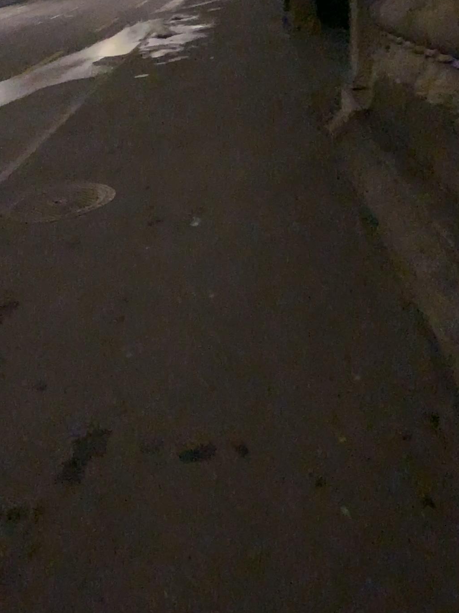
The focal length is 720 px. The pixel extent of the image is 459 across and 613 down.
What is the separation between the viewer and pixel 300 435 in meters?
2.12

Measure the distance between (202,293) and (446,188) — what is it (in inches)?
44.1

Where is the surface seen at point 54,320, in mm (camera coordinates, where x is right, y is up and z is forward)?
(-735, -60, 3010)

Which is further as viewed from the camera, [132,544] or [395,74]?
[395,74]

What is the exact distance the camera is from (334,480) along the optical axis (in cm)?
194

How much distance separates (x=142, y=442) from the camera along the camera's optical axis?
219cm

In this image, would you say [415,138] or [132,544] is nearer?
[132,544]

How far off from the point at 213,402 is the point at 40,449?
0.56 m

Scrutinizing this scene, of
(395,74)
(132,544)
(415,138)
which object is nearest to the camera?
(132,544)

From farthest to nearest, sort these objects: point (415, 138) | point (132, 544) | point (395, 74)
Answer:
point (395, 74)
point (415, 138)
point (132, 544)

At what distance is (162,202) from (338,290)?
65.2 inches

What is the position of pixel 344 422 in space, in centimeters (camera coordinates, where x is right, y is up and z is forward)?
(35, -35, 215)

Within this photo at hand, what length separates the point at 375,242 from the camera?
325 cm

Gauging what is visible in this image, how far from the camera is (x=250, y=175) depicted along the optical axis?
177 inches

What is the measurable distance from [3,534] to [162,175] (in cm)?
322

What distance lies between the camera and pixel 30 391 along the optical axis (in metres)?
2.53

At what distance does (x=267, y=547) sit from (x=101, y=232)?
2503mm

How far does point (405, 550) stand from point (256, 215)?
243 centimetres

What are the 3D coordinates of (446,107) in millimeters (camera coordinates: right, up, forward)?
(825, 756, 2721)

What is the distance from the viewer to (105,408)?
2381mm

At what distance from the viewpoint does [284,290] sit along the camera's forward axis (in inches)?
120

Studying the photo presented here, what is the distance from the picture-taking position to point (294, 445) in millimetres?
2082
